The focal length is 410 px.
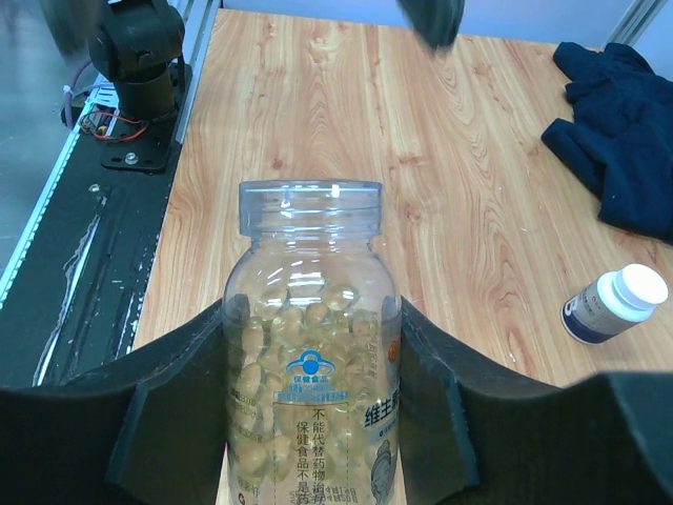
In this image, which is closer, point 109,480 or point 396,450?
point 109,480

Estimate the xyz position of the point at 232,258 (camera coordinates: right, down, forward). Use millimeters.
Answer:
(-102, 8, 415)

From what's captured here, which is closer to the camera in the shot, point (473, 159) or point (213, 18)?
point (473, 159)

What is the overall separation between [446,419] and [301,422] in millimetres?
38

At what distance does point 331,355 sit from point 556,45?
84.8cm

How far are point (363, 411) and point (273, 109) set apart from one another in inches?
20.04

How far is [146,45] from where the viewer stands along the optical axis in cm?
40.0

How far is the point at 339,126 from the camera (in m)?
0.542

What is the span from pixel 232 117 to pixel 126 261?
23.6 cm

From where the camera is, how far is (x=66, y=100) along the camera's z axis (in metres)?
0.497

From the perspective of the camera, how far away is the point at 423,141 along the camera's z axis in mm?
546

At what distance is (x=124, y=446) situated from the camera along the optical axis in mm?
62

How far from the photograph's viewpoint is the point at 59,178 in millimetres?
439

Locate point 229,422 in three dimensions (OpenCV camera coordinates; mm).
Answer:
(-28, 47, 110)

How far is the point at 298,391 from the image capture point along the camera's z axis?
9.4 centimetres

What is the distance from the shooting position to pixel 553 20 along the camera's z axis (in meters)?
0.721

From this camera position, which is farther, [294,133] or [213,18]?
[213,18]
